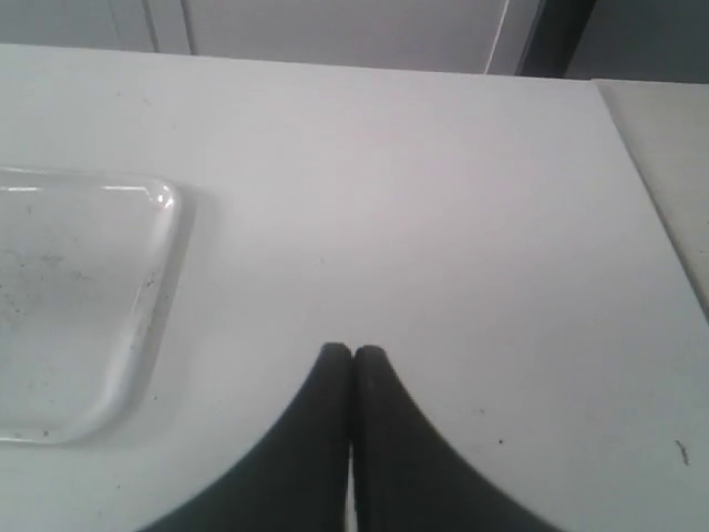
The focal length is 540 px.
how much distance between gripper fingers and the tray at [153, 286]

~265mm

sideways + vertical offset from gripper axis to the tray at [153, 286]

125mm to the left, 78mm down

